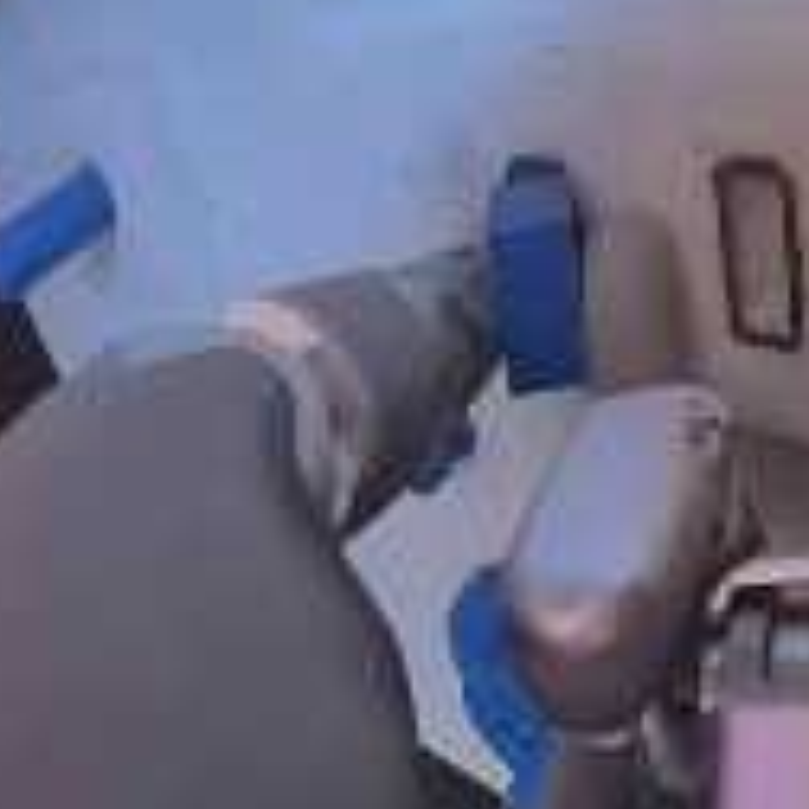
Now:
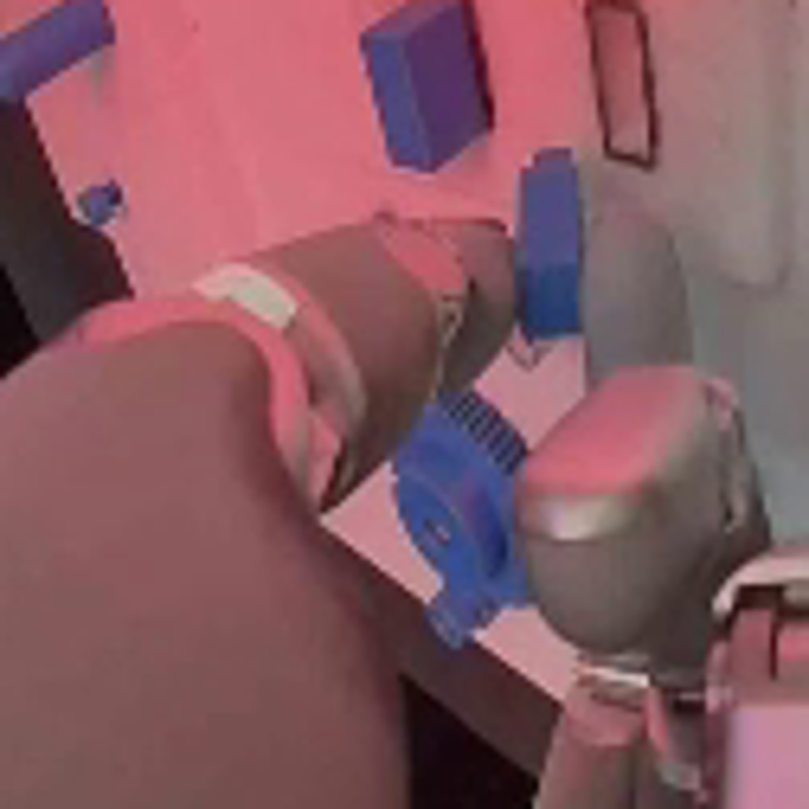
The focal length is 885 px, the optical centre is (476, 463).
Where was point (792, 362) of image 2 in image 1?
out of view
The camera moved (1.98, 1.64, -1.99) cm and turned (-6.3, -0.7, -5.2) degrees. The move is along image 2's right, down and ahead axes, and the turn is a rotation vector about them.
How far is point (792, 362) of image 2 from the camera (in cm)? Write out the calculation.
In image 1: out of view, so can't triangulate
Estimated depth ~ 14.8 cm
